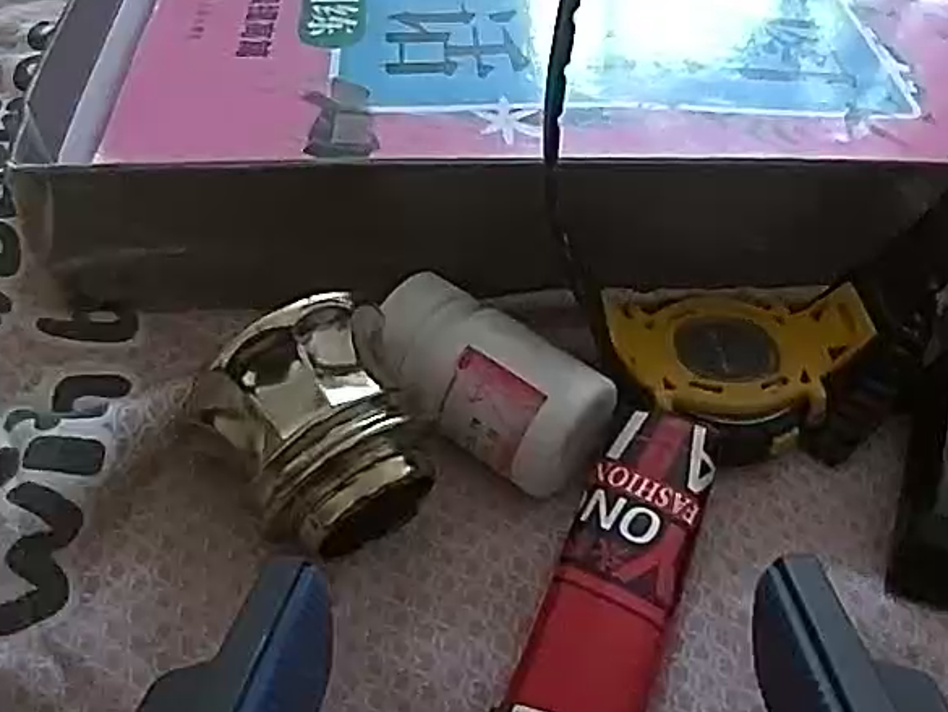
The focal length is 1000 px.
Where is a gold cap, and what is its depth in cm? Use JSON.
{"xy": [321, 420], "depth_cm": 15.9}
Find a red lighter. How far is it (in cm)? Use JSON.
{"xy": [598, 596], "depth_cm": 16.7}
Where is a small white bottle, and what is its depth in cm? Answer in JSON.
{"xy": [506, 381], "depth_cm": 18.4}
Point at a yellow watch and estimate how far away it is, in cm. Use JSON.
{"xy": [728, 351], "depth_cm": 21.3}
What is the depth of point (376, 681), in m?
0.160
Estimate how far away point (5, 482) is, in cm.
15.3
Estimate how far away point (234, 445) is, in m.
0.163
